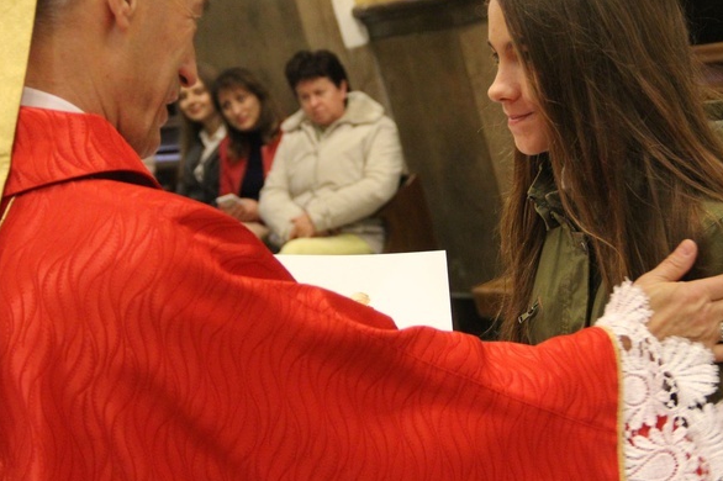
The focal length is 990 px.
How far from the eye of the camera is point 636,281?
135cm

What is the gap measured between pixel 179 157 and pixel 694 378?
4.14m

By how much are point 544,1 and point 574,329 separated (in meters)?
0.50

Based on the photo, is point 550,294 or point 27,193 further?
point 550,294

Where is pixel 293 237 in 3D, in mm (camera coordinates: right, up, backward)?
(-285, 13, -4151)

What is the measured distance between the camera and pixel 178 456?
3.70 ft

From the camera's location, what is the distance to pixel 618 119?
4.59ft

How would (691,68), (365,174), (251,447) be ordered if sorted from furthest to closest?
(365,174)
(691,68)
(251,447)

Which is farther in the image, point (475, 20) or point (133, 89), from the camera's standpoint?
point (475, 20)

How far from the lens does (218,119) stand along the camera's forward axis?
4721 millimetres

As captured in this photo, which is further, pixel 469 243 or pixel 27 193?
pixel 469 243

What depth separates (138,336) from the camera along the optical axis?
111cm

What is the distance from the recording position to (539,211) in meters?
1.59

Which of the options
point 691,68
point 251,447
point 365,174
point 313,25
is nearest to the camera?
point 251,447

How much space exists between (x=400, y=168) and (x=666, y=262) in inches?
110

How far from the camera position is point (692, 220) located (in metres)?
1.34

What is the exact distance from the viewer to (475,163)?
438cm

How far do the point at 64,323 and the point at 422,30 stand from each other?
344 cm

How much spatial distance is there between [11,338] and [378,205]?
9.74ft

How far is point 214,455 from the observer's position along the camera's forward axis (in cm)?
114

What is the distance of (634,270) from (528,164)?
31 centimetres

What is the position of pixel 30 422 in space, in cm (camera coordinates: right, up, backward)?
(-37, -20, -111)

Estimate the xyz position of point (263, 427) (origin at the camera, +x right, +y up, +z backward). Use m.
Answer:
(-0.11, -0.21, -1.14)
